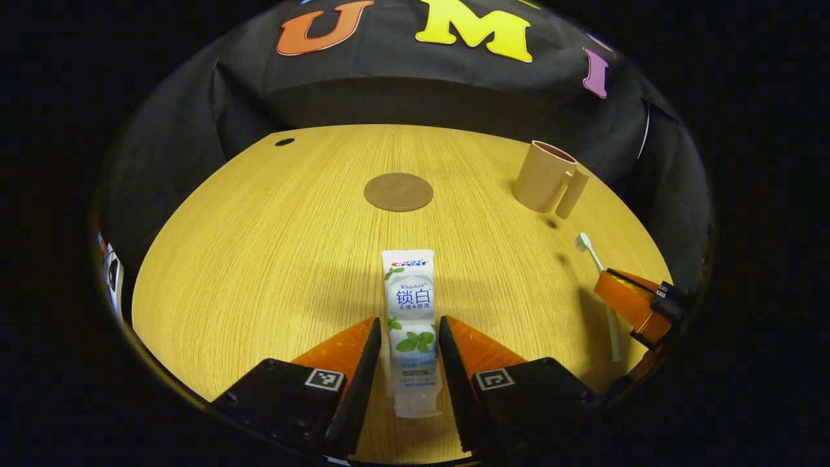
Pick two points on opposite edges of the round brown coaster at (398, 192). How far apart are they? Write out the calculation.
True span ≈ 9.0 cm
Edges: (364, 192), (433, 192)
Apparent span = 433 − 364 = 69 px
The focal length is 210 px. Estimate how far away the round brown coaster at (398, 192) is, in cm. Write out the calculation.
Depth = focal length × true span / apparent span = 210 × 9.0 / 69 = 27.4 cm
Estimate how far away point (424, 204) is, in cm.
24.6
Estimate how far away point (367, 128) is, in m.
0.470
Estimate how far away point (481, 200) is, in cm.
26.5
